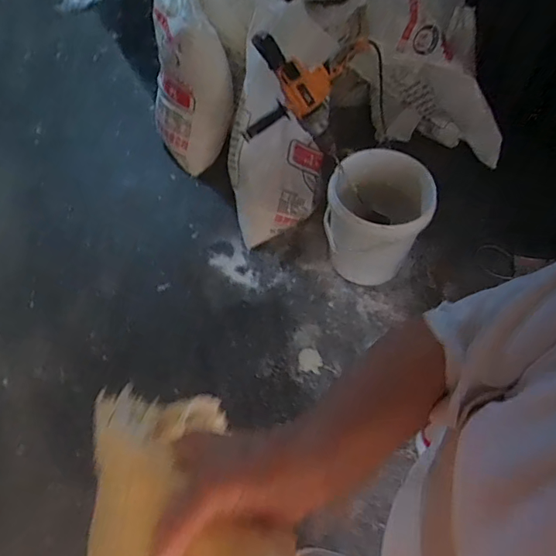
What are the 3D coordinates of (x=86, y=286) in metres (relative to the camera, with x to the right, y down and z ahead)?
(-0.620, 0.026, 1.450)

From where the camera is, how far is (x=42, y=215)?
61.29 inches

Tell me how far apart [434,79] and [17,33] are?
197.7 cm

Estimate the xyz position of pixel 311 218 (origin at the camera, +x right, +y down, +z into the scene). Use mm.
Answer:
(117, -205, 1554)

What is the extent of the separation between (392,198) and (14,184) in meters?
1.366

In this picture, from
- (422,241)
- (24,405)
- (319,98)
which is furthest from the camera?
(422,241)

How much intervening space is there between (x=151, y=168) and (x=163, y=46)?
43.1 centimetres

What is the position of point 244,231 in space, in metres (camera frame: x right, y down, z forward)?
(-0.118, -0.164, 1.570)

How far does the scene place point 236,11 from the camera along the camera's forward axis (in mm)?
1409

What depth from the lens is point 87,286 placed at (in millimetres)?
1450

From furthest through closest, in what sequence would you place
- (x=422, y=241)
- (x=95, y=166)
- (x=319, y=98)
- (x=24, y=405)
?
(x=95, y=166) → (x=422, y=241) → (x=24, y=405) → (x=319, y=98)

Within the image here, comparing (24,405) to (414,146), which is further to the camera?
(414,146)

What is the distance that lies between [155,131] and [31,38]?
3.087 feet

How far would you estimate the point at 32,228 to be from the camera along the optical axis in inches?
59.64

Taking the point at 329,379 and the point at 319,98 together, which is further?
the point at 329,379

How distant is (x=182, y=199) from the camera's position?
1.651 metres

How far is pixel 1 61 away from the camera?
6.773 ft

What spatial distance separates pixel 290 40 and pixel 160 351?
100.8cm

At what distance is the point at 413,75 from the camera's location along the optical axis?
5.126 ft

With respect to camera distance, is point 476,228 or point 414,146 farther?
point 414,146

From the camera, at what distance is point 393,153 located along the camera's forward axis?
133.2cm

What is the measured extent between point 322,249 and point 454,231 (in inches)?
18.03

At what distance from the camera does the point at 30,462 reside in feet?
4.000
